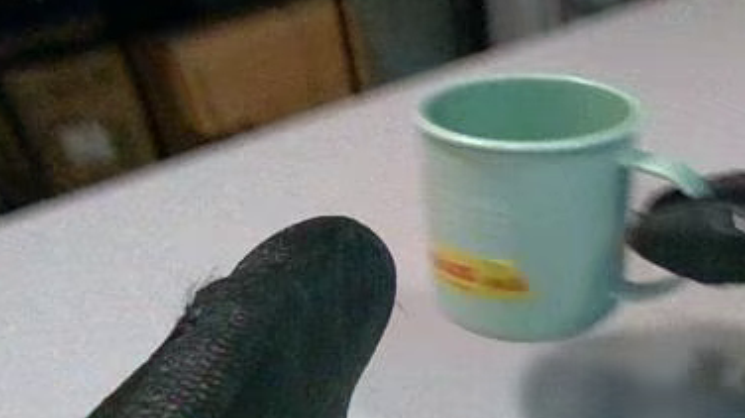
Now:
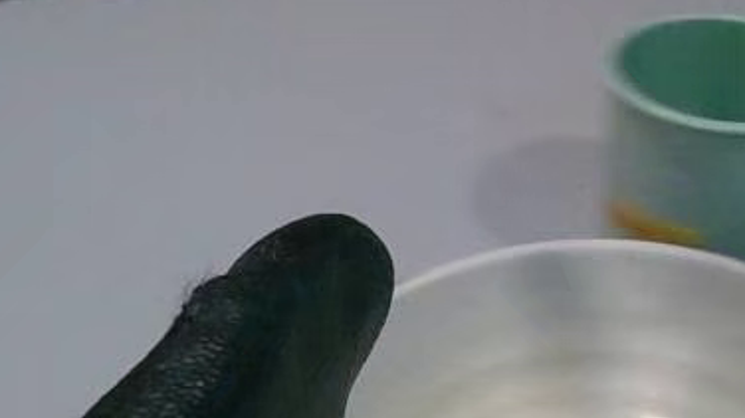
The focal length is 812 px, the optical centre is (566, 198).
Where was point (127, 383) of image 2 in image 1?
on the gripper
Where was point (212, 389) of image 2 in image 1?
on the gripper
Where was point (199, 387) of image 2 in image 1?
on the gripper
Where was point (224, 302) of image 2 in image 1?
on the gripper
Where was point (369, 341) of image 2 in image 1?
on the gripper
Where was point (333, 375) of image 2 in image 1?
on the gripper
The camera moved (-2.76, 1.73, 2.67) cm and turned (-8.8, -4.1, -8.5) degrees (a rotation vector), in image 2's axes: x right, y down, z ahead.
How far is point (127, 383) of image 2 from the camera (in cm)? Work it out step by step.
Match in image 1: it moves with the camera, so can't triangulate
Depth ≈ 6.4 cm
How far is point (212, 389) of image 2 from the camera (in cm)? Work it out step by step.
Match in image 1: it moves with the camera, so can't triangulate
Depth ≈ 6.3 cm
